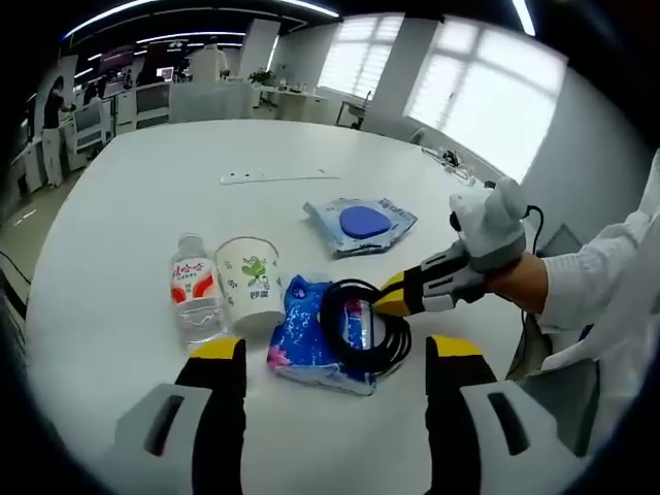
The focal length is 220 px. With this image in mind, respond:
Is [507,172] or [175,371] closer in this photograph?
[175,371]

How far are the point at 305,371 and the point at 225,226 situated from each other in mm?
242

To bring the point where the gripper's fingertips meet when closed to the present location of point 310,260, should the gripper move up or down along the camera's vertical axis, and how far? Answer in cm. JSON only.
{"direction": "up", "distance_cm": 2.9}

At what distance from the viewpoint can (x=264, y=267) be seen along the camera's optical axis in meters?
0.201

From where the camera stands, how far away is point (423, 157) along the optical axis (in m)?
1.200

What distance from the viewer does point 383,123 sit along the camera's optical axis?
107.82 inches

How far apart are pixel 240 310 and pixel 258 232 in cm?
16.8

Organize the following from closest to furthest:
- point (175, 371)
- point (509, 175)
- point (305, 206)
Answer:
point (175, 371) → point (305, 206) → point (509, 175)

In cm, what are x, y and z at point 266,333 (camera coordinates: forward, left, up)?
(20.9, 7.3, -9.3)

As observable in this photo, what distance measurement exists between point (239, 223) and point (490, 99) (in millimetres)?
2667

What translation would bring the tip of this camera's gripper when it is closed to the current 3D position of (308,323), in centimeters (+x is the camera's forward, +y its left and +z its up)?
(10.2, 2.7, -3.5)

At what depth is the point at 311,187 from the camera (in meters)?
0.465

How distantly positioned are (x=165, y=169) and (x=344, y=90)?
152.85 inches

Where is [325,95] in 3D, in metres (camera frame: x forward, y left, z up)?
(3.528, 0.207, 2.935)

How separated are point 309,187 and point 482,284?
38.8 centimetres

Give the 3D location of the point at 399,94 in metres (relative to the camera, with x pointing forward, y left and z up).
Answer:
(2.372, -0.875, 2.074)

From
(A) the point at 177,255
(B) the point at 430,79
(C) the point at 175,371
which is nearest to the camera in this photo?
(C) the point at 175,371

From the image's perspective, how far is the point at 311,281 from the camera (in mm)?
275

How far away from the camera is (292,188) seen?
44.1cm

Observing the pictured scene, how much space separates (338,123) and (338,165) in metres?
2.954

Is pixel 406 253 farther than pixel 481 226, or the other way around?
pixel 406 253

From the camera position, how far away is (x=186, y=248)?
197mm

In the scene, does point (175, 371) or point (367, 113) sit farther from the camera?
point (367, 113)

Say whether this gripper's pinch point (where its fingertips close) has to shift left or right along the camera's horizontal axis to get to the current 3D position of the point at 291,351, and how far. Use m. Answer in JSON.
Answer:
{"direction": "left", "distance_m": 0.042}

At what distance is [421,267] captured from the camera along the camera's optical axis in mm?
249

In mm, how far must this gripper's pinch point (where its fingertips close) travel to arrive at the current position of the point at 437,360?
65

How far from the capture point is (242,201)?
361mm
